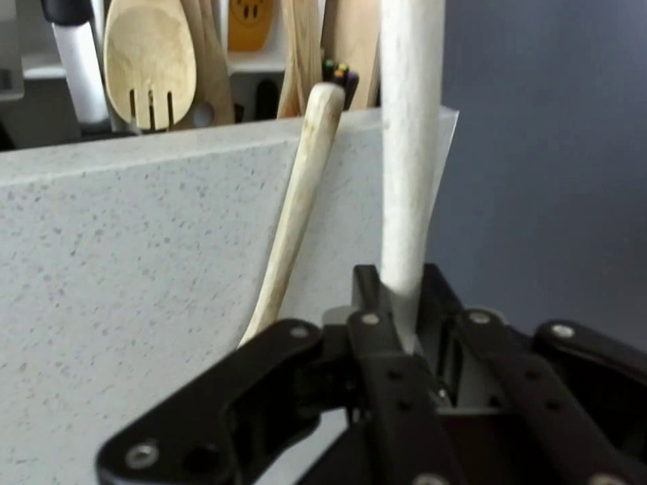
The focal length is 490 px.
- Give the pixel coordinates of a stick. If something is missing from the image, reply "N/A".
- (x=411, y=135)
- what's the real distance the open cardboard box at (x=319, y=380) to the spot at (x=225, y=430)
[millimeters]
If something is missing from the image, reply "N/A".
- N/A
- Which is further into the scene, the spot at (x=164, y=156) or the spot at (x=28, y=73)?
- The spot at (x=28, y=73) lies farther out.
